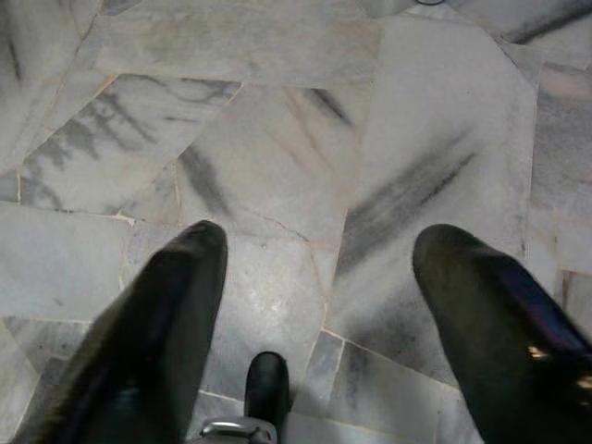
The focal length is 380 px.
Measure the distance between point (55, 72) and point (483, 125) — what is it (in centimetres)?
92.3

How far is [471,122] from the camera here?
0.754 meters

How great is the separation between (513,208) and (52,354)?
0.890 m

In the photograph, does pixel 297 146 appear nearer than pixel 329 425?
No

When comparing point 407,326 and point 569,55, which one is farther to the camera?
point 569,55

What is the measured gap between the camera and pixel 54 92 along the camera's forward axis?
0.816 metres

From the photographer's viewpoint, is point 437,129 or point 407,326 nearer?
point 407,326

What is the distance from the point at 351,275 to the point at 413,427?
0.269 meters

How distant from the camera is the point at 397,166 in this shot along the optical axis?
731mm

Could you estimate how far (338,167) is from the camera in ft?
2.414

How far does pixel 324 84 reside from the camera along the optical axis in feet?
2.563

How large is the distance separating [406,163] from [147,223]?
51.5cm

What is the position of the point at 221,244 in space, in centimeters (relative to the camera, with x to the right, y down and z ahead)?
(-2.1, 0.7, 10.5)

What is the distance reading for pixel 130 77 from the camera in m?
0.813

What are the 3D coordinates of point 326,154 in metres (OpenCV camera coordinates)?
(0.061, -0.128, 0.744)

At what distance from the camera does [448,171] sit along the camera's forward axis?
727 millimetres

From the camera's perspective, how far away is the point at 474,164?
73.3cm

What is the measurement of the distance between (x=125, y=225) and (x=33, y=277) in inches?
7.58

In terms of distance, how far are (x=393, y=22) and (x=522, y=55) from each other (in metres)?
0.281

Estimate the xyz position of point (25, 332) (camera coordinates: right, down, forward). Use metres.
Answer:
(-0.491, 0.206, 0.681)

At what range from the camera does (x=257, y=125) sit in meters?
0.766
